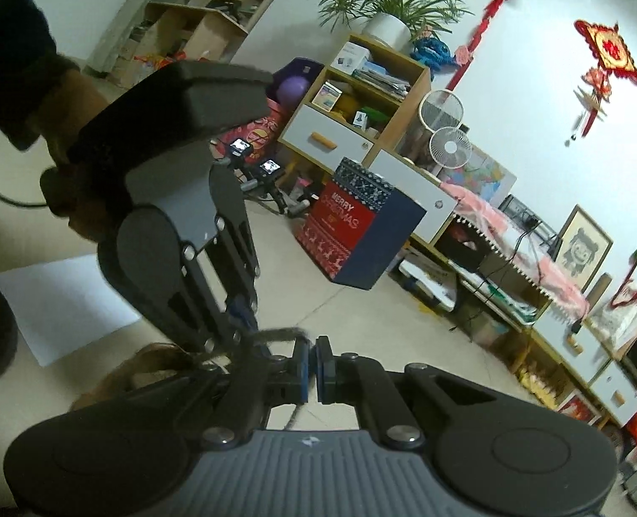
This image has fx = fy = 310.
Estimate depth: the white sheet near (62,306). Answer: I'd estimate 27.2 cm.
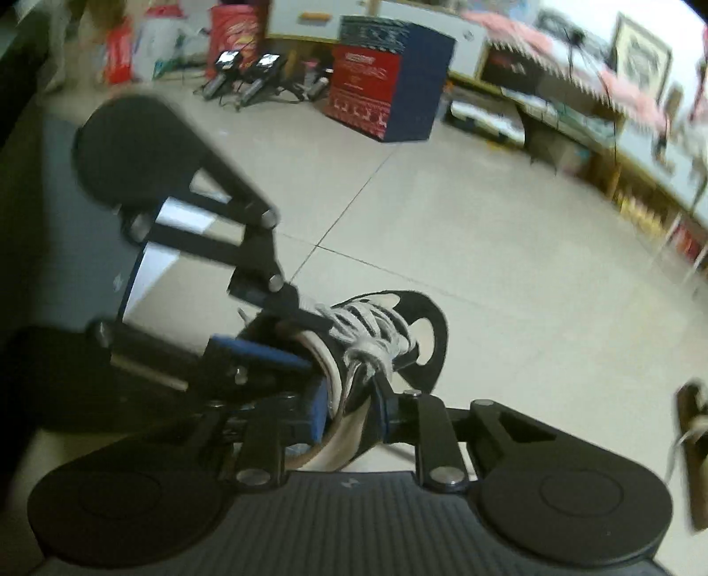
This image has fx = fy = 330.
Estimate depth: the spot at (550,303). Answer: I'd estimate 39.1 cm.
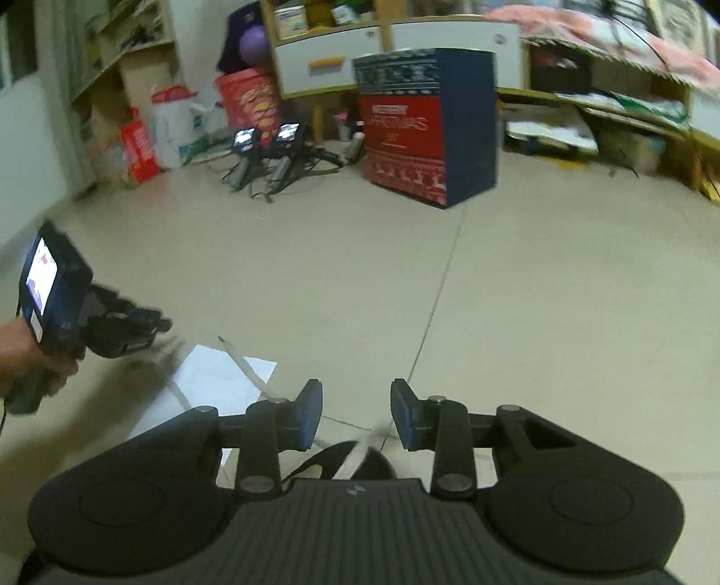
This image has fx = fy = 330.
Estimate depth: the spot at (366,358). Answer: I'd estimate 35.2 cm.
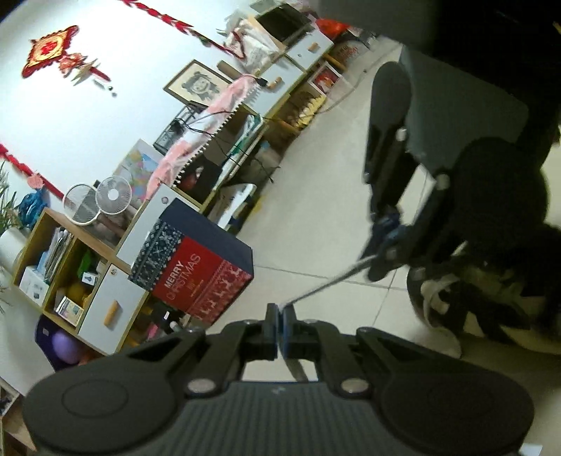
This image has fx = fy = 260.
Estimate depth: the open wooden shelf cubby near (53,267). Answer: I'd estimate 77.8 cm.
